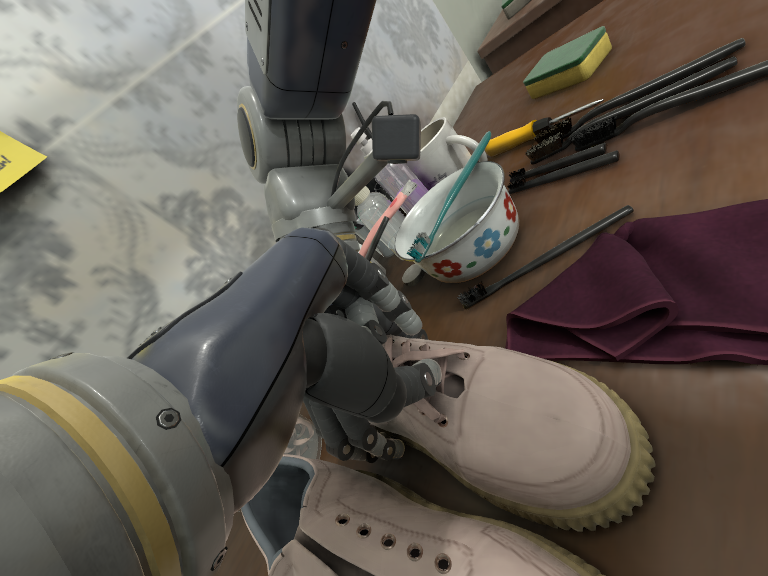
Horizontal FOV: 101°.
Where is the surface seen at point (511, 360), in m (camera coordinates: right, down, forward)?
(0.079, 0.045, 0.197)

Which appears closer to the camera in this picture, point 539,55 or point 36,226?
point 36,226

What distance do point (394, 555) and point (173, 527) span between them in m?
0.136

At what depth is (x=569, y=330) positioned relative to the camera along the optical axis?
0.731 ft

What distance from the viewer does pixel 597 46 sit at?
1.383 feet

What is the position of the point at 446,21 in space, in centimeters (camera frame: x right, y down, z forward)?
(13.8, -58.7, 70.4)

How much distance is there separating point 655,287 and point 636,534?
128 millimetres

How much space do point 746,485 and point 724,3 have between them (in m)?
0.474

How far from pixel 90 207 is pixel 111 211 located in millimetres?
17

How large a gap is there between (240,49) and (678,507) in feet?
1.993

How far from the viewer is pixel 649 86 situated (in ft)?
1.059

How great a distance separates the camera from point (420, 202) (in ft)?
1.345

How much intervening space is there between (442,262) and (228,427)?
27.9 cm

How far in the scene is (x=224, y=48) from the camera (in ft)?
1.374

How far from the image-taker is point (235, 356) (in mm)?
75

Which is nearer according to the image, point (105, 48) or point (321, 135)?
point (321, 135)

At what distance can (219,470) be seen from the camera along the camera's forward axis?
2.54 inches

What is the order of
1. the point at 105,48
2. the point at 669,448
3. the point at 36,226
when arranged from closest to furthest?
the point at 669,448, the point at 36,226, the point at 105,48

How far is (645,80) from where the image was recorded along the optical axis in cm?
34.8

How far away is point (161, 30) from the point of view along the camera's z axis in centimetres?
37.7

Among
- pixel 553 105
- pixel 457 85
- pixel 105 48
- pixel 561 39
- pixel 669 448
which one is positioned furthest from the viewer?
pixel 457 85

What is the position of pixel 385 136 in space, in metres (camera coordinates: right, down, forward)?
(0.001, -0.082, 0.173)

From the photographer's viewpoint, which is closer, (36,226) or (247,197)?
(36,226)
